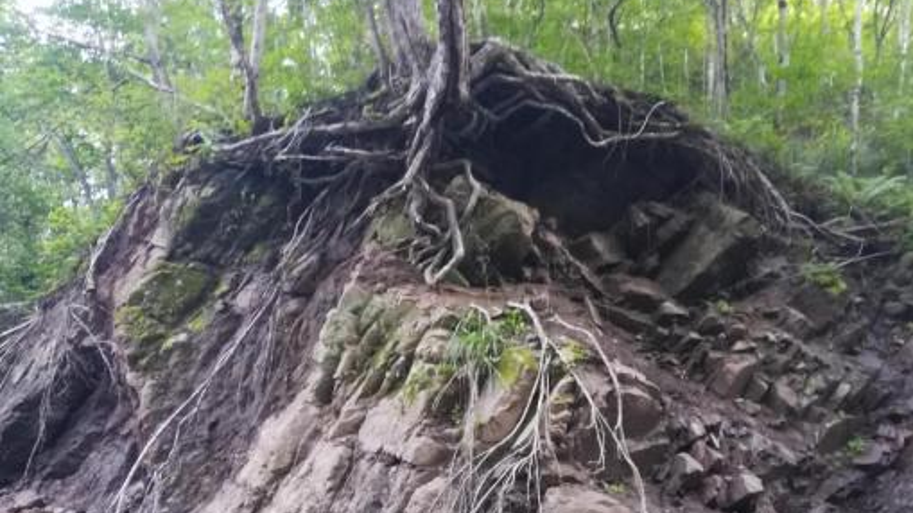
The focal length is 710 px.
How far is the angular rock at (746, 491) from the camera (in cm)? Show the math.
Edges: (725, 488), (764, 488)
Physical size ≈ 29.9 cm
Size in the image = 764 - 725 = 39 px
Depth = focal length * physical size / size in the image = 710 * 29.9 / 39 = 544.3 cm
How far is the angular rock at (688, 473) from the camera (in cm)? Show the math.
Edges: (683, 452), (682, 494)
Physical size ≈ 31.5 cm
Size in the image = sqrt((683 - 682)^2 + (494 - 452)^2) = 42 px
Depth = focal length * physical size / size in the image = 710 * 31.5 / 42 = 532.5 cm
